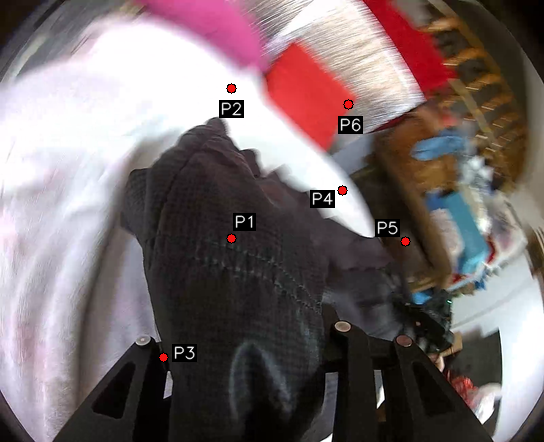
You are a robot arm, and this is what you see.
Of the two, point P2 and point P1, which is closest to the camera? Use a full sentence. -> Between point P2 and point P1, the one that comes first in depth is point P1.
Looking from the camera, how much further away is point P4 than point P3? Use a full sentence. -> The additional distance from the camera to point P4, beyond point P3, is 20.8 inches.
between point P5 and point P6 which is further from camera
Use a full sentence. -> Of point P5 and point P6, the one sitting further away is point P5.
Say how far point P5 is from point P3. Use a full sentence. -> distance from point P5 to point P3 is roughly 43.4 inches
